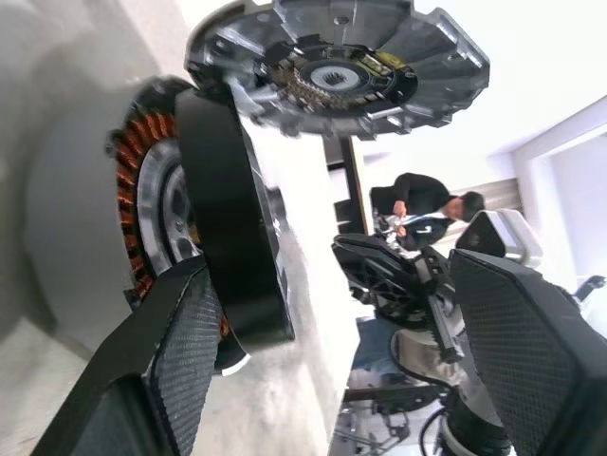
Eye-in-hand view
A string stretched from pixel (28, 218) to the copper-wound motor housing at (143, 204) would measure 2.6 centimeters.
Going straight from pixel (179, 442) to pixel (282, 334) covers 3.8 centimeters.
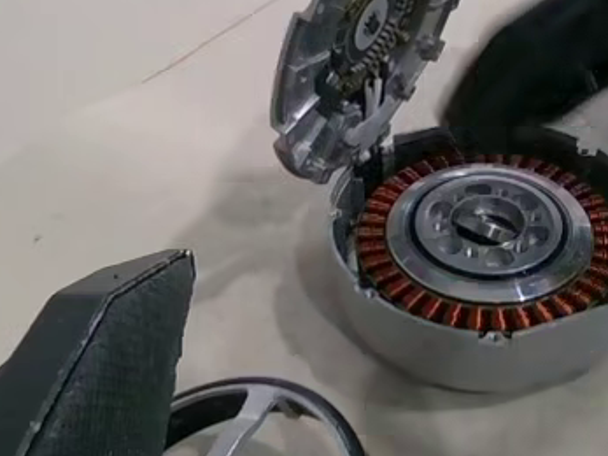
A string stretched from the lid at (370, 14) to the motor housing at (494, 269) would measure 7.3 centimeters.
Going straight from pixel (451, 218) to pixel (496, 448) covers 6.4 centimeters.
